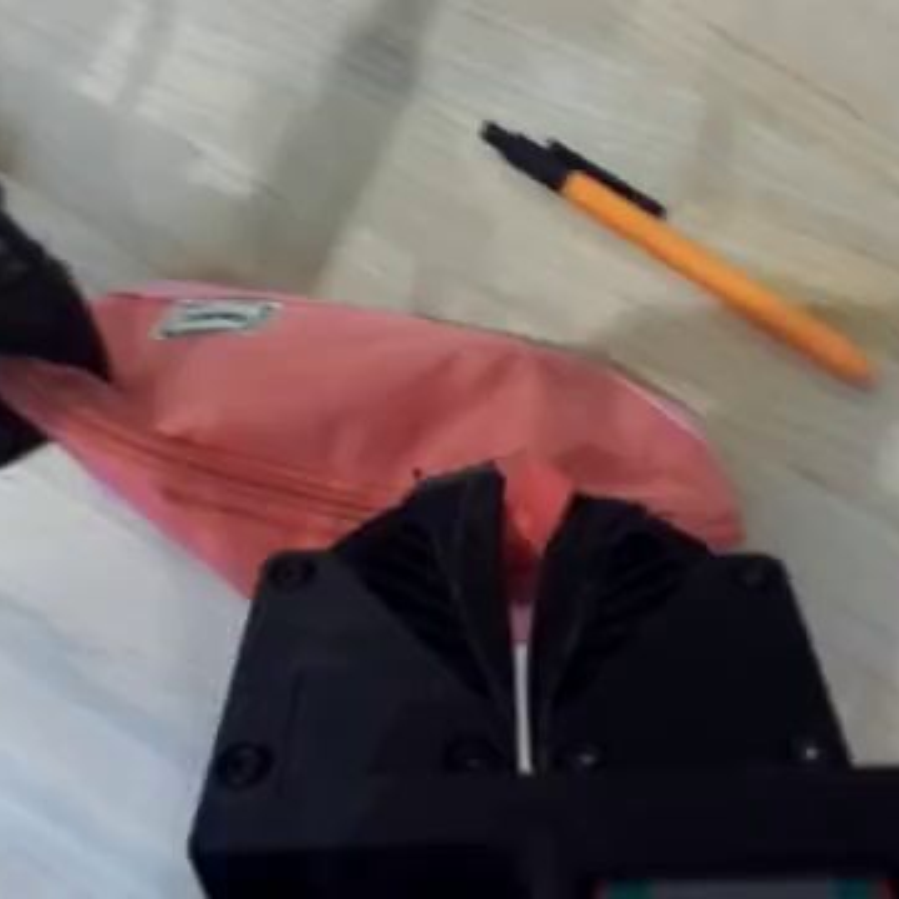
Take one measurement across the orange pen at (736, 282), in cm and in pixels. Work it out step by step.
Physical size ≈ 14.6 cm
Opposite edges: (490, 122), (873, 371)
Apparent size = √((873 − 490)² + (371 − 122)²) = 457 px
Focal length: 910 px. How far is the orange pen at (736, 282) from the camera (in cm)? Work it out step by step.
Distance = focal length × physical size / apparent size = 910 × 14.6 / 457 = 29.1 cm
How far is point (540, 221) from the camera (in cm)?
30.4
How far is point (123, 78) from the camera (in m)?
0.32
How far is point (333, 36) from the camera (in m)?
0.31
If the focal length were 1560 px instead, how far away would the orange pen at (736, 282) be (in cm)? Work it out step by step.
Distance = focal length × physical size / apparent size = 1560 × 14.6 / 457 = 49.8 cm
